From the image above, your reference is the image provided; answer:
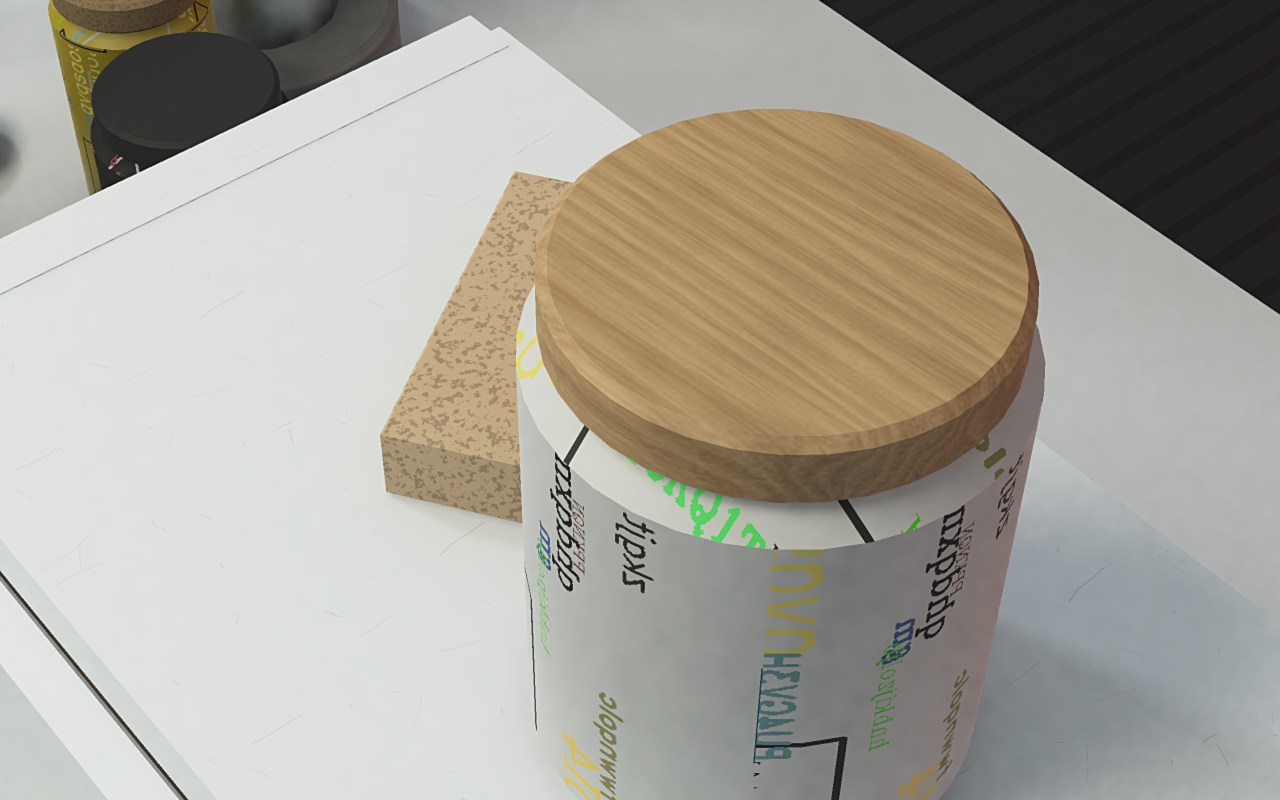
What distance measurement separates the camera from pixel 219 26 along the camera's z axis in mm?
1065

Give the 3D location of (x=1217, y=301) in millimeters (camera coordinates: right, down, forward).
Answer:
(266, -45, 1008)

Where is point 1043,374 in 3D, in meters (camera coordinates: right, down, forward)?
(0.068, -0.004, 0.367)

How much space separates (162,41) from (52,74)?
0.22m

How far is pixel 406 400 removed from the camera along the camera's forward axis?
0.47 metres

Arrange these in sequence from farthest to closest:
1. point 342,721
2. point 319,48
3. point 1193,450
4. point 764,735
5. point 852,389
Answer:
point 319,48 → point 1193,450 → point 342,721 → point 764,735 → point 852,389

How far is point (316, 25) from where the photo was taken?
1.08 m

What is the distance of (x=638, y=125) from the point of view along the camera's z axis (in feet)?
3.58

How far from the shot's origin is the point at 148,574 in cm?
46.4

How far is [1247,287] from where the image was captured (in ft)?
7.38

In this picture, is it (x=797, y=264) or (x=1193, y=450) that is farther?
(x=1193, y=450)

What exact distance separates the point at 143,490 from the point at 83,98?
51.9 centimetres

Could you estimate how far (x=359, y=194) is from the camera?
0.55m

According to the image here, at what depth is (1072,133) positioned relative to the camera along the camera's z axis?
242.0 centimetres

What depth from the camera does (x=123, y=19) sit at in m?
0.92

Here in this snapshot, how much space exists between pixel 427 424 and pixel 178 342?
7.9 cm

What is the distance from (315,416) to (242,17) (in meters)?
0.60

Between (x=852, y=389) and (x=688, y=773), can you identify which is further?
(x=688, y=773)

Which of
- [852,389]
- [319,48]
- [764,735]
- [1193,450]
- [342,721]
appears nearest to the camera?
[852,389]

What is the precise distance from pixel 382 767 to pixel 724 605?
4.31 inches

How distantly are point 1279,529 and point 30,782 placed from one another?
572 mm

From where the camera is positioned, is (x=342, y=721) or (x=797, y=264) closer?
(x=797, y=264)

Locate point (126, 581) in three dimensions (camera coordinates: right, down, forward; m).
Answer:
(-0.109, 0.038, 0.463)
